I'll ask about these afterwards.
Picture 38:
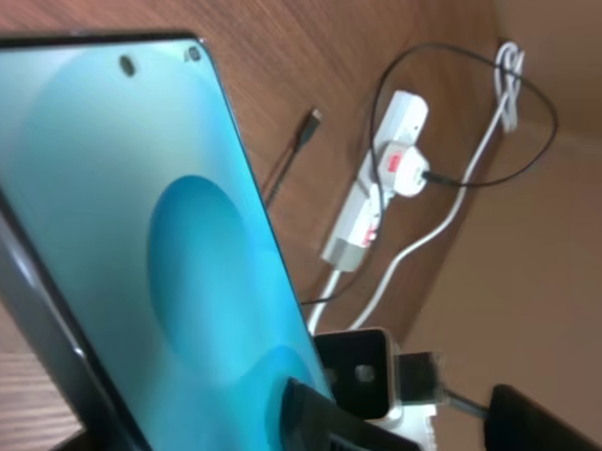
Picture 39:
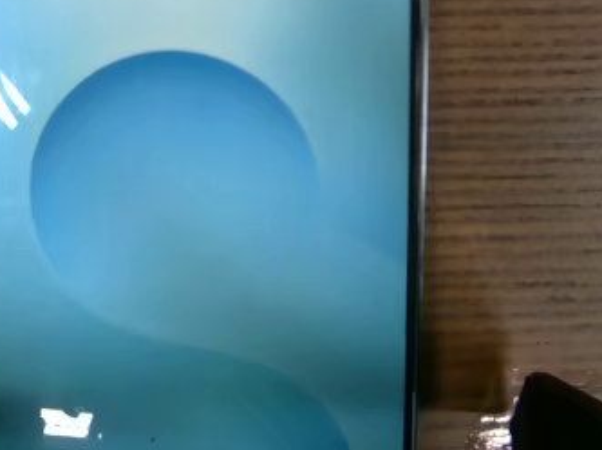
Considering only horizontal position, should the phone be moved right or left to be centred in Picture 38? Right.
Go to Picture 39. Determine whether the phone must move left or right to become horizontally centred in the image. Right.
